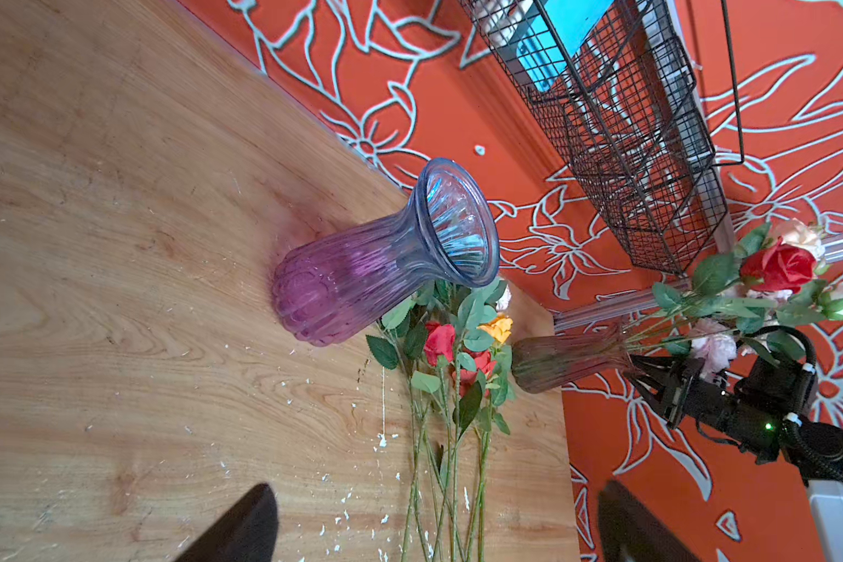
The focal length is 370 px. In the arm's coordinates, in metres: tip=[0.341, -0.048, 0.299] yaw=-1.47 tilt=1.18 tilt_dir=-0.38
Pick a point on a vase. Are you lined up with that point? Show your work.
Vase: at (344, 278)
Going straight down, the gripper lands at: (126, 504)
Offset right in the picture ≈ 0.081 m
Offset up in the picture ≈ 0.164 m
Picture right, in the arm's axes = (cos(yaw), sin(yaw)) = (cos(-1.47), sin(-1.47)) = (0.101, -0.995)
Picture up, in the arm's axes = (-sin(yaw), cos(yaw)) = (0.995, 0.101)
Move = offset right * picture right + offset up * picture up = 0.081 * (0.101, -0.995) + 0.164 * (0.995, 0.101) = (0.171, -0.064) m
New position = tip + move = (0.341, -0.048) + (0.171, -0.064) = (0.512, -0.112) m
Length of the move = sqrt(0.171^2 + (-0.064)^2) = 0.183 m
Lined up (within 0.02 m)? 0.183 >= 0.02, so no
